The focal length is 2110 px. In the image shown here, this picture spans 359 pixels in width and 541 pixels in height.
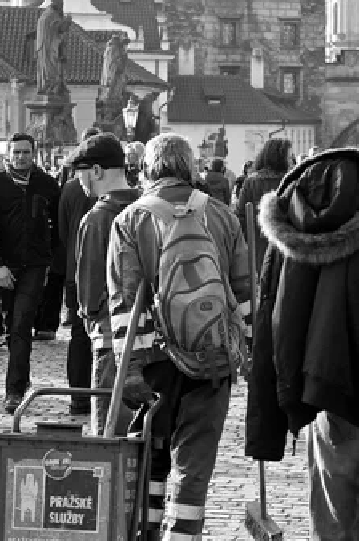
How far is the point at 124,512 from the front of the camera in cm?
740

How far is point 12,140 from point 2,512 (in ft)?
25.2

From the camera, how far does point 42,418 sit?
13872 mm

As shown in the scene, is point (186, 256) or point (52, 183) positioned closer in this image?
point (186, 256)

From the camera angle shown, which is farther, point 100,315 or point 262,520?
point 100,315

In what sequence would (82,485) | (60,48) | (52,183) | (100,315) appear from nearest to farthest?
(82,485)
(100,315)
(52,183)
(60,48)

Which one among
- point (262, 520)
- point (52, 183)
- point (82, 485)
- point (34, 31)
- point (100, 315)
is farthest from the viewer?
point (34, 31)

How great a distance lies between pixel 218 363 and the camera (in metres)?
8.24

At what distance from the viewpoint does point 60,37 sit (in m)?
37.5

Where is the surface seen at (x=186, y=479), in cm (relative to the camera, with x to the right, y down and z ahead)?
(3, 83, 841)

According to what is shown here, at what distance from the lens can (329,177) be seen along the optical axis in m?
6.58

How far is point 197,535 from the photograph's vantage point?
8443 millimetres

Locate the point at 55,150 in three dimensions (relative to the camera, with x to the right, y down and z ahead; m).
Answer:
(-2.21, -2.14, 37.70)

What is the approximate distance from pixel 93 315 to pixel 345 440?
392cm

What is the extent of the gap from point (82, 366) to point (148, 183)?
559 cm

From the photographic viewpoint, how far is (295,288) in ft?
21.7

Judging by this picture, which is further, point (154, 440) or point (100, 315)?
point (100, 315)

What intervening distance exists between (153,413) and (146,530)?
1.40 ft

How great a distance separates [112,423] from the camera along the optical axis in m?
7.54

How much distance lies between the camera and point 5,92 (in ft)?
225

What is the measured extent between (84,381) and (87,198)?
126cm

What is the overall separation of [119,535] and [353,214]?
62.0 inches

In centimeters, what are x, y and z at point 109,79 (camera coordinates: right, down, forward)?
(-175, -479, 5331)
